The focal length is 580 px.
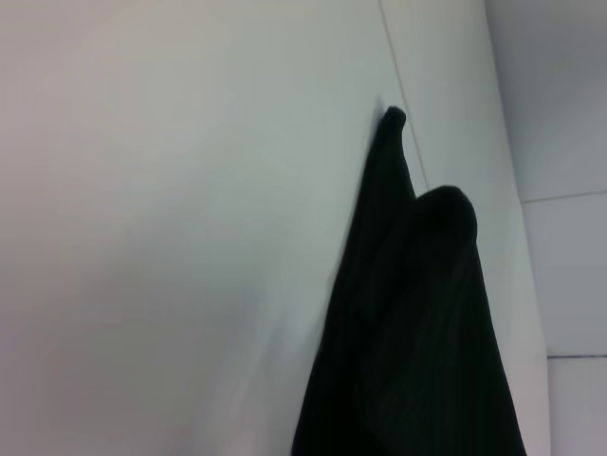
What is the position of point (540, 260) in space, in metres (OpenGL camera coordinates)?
(0.450, -0.053, -1.079)

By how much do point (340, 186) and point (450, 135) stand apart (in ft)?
0.920

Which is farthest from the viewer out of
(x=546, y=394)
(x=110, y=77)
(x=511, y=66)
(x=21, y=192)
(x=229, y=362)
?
(x=546, y=394)

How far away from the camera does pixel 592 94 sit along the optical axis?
0.870 m

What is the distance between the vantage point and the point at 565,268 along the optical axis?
107.6cm

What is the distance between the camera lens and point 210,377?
0.478ft

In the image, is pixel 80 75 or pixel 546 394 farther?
pixel 546 394

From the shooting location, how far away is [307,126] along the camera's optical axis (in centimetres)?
22.0

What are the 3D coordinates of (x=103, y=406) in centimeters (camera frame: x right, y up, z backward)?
(-3.7, -3.4, -11.3)

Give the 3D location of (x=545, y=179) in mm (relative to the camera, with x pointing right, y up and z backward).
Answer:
(416, 89, -975)

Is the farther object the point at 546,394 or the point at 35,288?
the point at 546,394

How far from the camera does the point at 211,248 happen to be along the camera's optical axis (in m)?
0.152

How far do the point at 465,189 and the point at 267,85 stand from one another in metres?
0.375

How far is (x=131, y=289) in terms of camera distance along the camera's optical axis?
0.123m

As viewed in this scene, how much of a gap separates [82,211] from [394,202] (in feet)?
0.648

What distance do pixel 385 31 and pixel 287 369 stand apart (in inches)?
9.10

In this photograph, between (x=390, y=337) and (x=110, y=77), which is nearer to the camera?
(x=110, y=77)

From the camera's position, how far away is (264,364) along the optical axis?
0.171m

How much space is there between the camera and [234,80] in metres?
0.173

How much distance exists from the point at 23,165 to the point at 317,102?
0.484 feet

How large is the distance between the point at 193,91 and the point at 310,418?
11.1 centimetres

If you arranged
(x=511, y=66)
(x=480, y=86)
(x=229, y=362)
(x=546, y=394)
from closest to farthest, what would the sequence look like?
(x=229, y=362)
(x=480, y=86)
(x=511, y=66)
(x=546, y=394)

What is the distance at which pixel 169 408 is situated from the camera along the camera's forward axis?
13.1 cm
